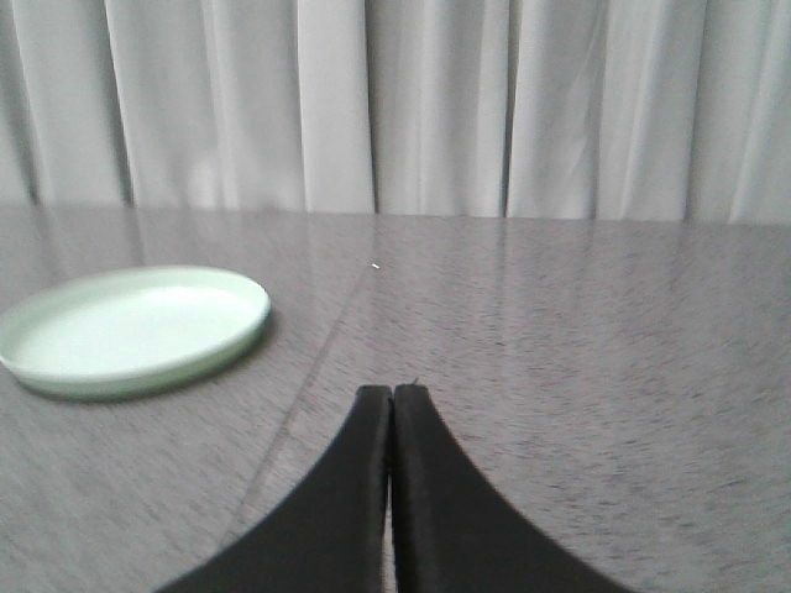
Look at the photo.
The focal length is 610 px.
Is the plate @ (134, 326) less than 20 centimetres from where the fingers end?
A. No B. Yes
-> A
